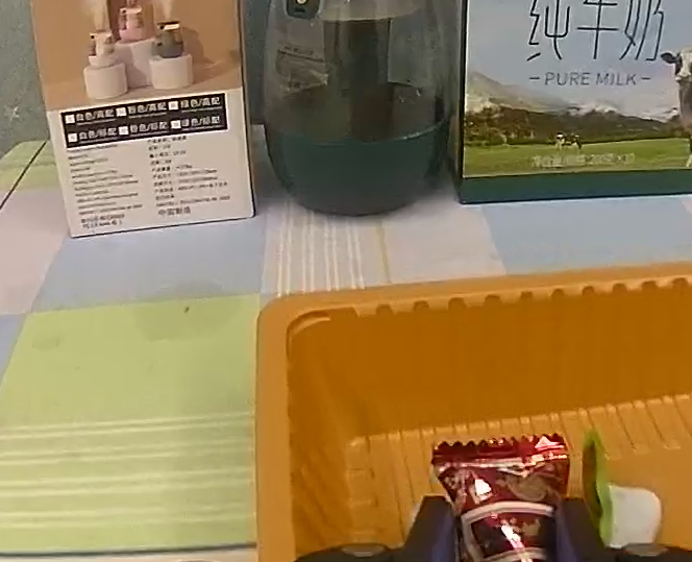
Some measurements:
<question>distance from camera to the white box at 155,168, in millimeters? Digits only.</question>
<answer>510</answer>
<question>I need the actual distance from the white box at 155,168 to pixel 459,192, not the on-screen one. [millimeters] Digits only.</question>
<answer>209</answer>
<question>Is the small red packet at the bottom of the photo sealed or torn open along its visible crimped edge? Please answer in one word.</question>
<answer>Sealed</answer>
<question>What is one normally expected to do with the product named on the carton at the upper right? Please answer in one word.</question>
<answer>Drink</answer>
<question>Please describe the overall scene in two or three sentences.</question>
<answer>A table covered with a patchwork cloth of green, blue and white holds an orange plastic tray, in which a shiny red packet lies beside a green and white item. The packet is positioned between the dark fingers of a gripper at the bottom of the view. Behind the tray stand a printed box showing small appliances, a rounded transparent container and a milk carton with a pastoral picture.</answer>
